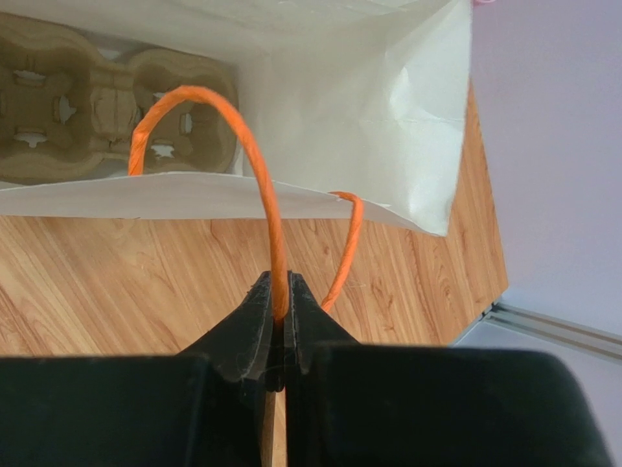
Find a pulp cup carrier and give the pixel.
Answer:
(65,107)

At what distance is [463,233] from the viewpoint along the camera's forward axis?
66.3 centimetres

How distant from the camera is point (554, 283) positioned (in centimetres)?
69.1

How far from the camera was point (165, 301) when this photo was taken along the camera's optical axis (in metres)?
0.395

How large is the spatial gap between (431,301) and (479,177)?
8.21 inches

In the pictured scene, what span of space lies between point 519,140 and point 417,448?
0.675 meters

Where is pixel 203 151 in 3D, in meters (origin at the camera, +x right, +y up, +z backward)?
(-0.080, 0.061, -0.307)

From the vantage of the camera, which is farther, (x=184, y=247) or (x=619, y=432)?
(x=619, y=432)

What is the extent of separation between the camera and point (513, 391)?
34 mm

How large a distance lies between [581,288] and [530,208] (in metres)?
0.143

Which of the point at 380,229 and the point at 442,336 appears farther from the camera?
the point at 442,336

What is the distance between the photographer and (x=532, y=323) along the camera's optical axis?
0.737m

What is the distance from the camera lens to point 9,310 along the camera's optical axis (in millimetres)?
318

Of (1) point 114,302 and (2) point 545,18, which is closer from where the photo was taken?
(1) point 114,302

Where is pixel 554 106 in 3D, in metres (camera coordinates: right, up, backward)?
(0.316, 0.165, -0.564)

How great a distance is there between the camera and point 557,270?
0.676 meters

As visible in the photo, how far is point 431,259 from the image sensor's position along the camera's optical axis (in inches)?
24.65

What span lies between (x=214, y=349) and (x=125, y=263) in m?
0.326
